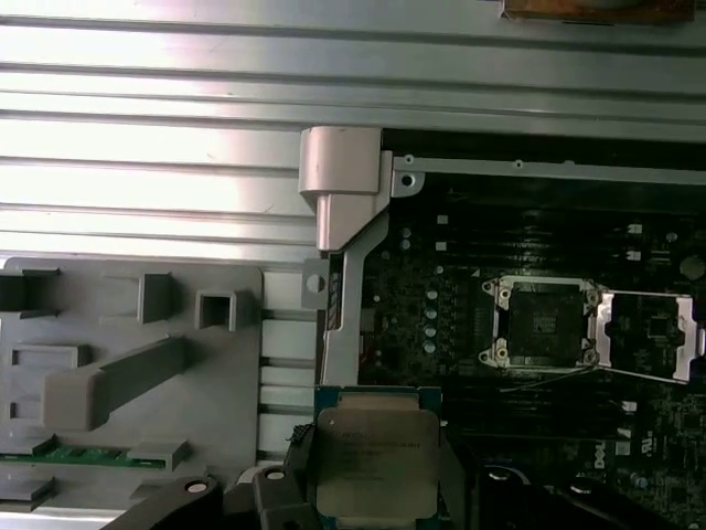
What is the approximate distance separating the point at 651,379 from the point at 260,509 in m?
0.362

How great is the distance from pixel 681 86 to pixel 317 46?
0.311m

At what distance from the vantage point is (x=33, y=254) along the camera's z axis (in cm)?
37.1

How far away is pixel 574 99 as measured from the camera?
36.8 centimetres

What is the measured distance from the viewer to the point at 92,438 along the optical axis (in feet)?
1.188

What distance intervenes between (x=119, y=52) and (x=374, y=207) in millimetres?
313

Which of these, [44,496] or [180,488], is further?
[44,496]

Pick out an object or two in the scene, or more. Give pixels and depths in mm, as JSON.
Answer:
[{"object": "grey holder fixture", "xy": [111, 375], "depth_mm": 245}, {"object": "black square socket", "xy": [541, 325], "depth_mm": 344}, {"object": "cpu", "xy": [375, 457], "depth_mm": 151}]

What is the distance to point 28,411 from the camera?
0.354m

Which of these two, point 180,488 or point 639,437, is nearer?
point 180,488

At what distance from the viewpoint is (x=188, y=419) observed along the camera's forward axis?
36.2cm

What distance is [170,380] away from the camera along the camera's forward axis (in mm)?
363

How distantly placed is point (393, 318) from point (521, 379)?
0.373ft

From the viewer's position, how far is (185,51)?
0.371 m

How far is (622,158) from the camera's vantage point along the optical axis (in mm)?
196

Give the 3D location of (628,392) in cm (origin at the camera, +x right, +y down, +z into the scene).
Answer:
(22.0, 9.7, 34.3)

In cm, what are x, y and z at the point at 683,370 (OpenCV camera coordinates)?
(22.5, 6.8, 29.3)

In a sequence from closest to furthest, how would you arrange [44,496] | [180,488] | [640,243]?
1. [180,488]
2. [640,243]
3. [44,496]
